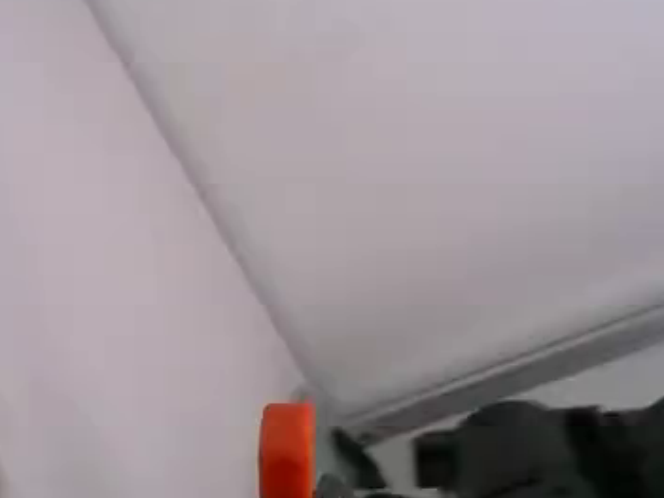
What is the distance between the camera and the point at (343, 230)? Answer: 0.963m.
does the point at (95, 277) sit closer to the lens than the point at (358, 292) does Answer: Yes.
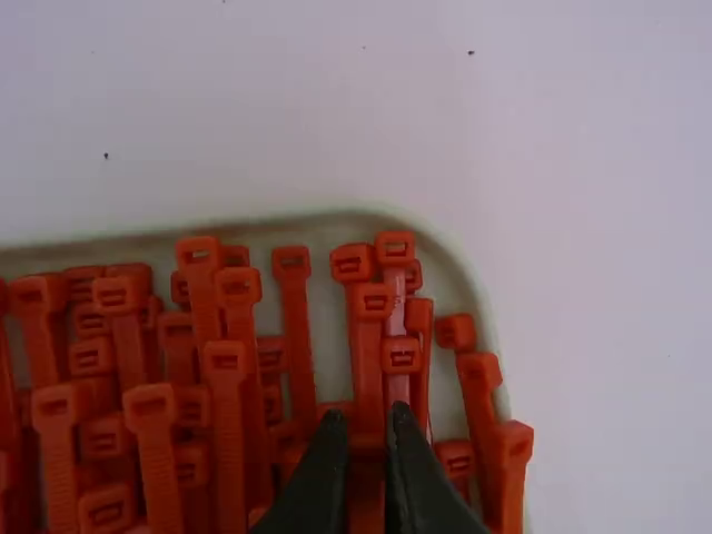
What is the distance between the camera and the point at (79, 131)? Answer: 0.112m.
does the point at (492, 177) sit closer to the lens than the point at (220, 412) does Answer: No.
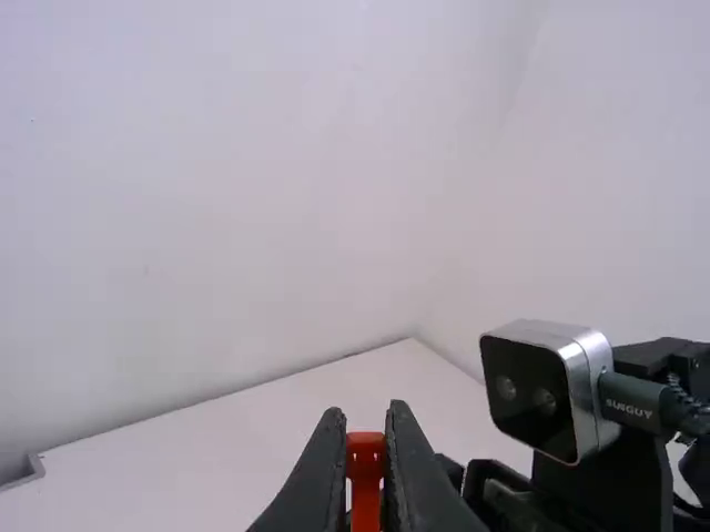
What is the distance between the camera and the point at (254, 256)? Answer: 0.573m.
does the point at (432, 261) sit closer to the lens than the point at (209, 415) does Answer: No.
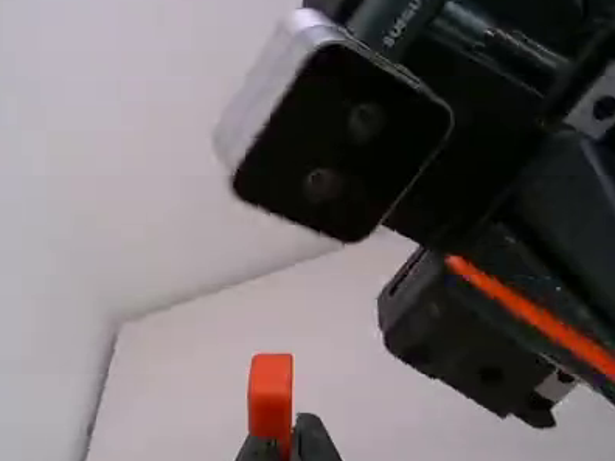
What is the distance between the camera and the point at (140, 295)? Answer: 0.999m.
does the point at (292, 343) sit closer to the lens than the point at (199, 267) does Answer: Yes.
